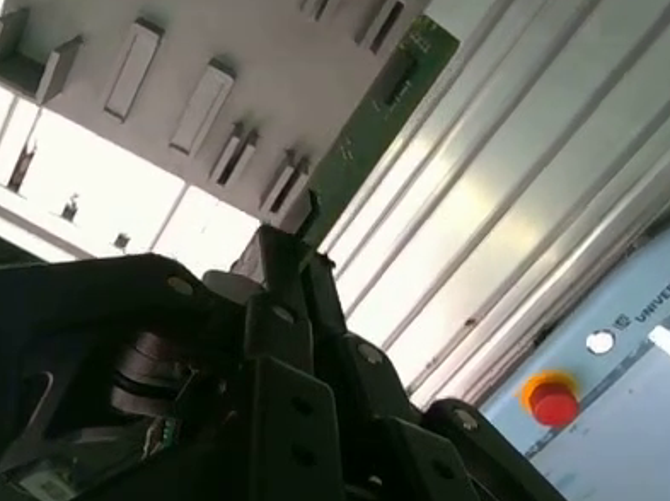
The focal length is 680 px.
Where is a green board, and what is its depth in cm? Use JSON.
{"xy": [387, 118], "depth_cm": 16.1}
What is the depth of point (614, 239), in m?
0.435
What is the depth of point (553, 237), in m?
0.438
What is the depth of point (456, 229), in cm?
44.1
